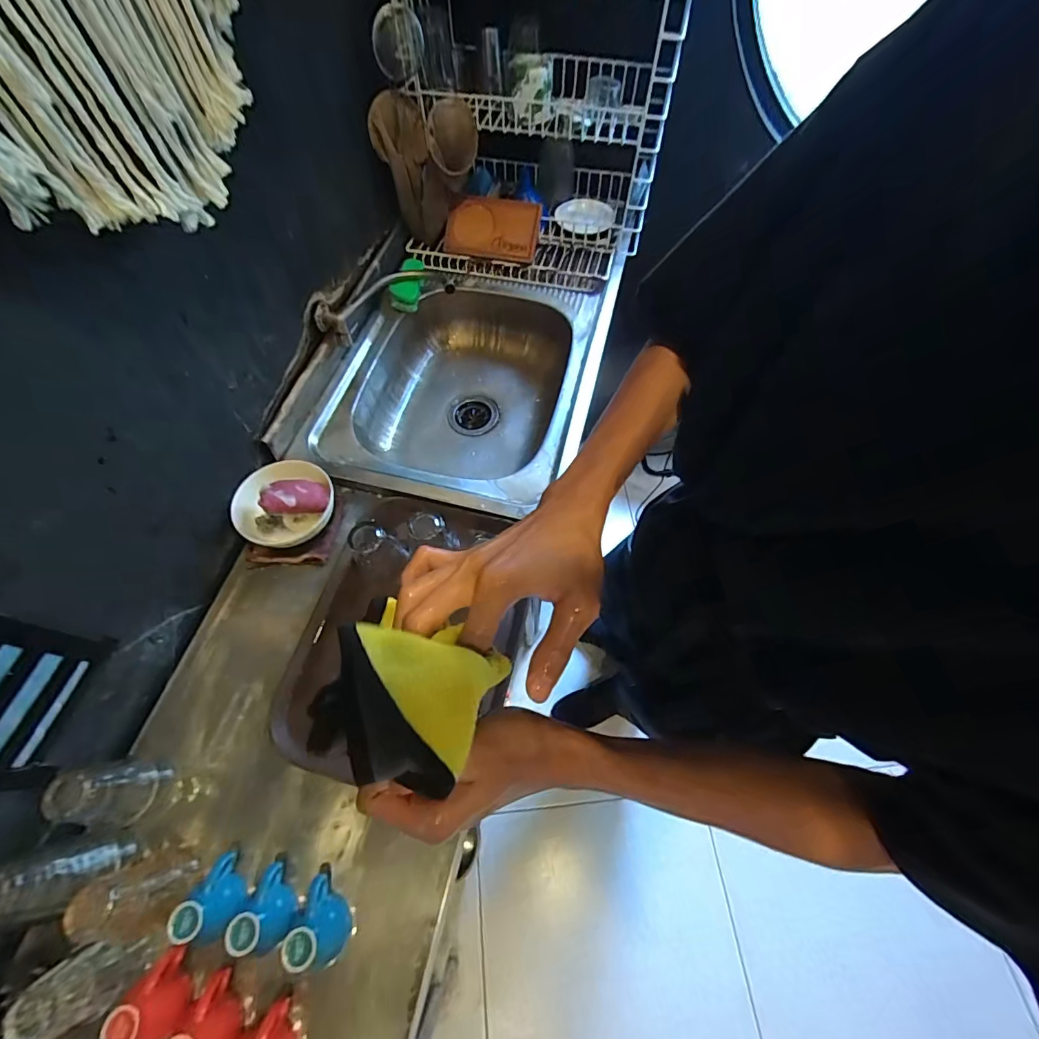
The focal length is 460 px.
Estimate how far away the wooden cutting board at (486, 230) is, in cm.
101.2
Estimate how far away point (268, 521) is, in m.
0.682
